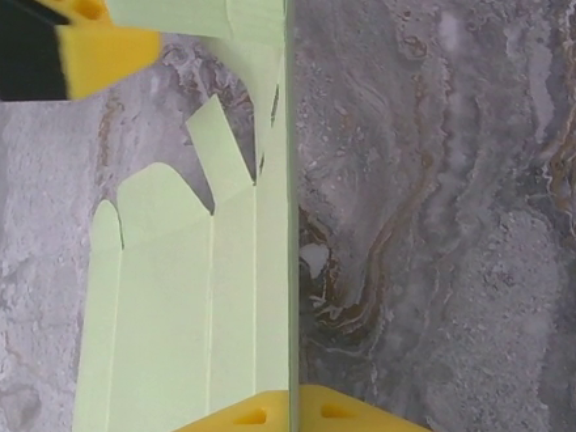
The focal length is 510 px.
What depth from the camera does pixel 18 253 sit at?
1.261ft

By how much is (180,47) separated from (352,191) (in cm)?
19.8

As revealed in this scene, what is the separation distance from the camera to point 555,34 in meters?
0.322

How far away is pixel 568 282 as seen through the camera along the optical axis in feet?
0.880

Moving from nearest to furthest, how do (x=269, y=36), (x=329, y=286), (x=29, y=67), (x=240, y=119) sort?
(x=269, y=36), (x=29, y=67), (x=329, y=286), (x=240, y=119)

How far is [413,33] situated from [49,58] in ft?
0.823

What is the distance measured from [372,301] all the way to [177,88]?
226 millimetres

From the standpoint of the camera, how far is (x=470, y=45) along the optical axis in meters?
0.338

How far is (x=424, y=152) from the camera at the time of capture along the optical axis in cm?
31.9

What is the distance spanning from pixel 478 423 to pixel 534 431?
26 mm

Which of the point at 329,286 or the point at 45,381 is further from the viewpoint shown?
the point at 45,381

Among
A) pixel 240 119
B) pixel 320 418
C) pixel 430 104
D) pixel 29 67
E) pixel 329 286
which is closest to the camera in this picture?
pixel 320 418

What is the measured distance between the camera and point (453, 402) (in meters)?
0.263

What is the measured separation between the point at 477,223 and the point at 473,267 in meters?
0.027

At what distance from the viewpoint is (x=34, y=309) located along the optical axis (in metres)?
0.361

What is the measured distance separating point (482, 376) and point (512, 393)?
1.6 cm

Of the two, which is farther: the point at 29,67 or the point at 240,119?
the point at 240,119

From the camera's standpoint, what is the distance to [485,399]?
259 millimetres

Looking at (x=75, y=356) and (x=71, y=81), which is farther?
(x=75, y=356)

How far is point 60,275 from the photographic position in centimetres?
36.5

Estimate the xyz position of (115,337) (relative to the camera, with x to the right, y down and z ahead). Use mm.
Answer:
(-103, 72, 303)

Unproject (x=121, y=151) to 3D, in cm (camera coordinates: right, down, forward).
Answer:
(-12.8, -5.0, 39.2)

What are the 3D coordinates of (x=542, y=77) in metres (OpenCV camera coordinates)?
(0.157, -0.085, 0.314)
